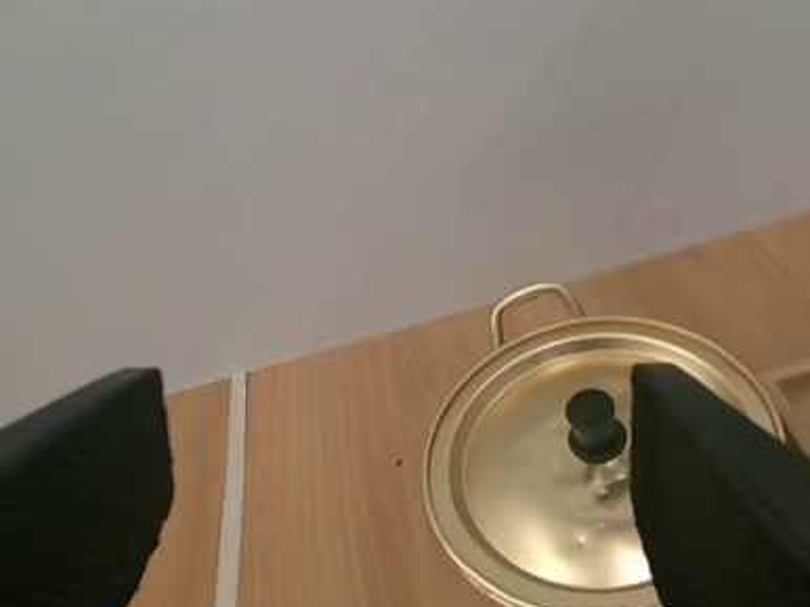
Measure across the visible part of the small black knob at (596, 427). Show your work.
Physical size ≈ 3.5 cm
Edge pixels: (593, 388), (600, 466)
Size in pixels = √((600 − 593)² + (466 − 388)²) = 78 px
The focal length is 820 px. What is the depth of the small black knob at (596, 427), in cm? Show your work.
Depth = focal length × physical size / size in pixels = 820 × 3.5 / 78 = 36.8 cm
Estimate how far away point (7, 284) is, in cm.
51.0
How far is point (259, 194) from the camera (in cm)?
50.7
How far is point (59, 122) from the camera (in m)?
0.46
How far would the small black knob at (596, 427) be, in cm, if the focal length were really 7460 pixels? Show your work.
Depth = focal length × physical size / size in pixels = 7460 × 3.5 / 78 = 334.7 cm
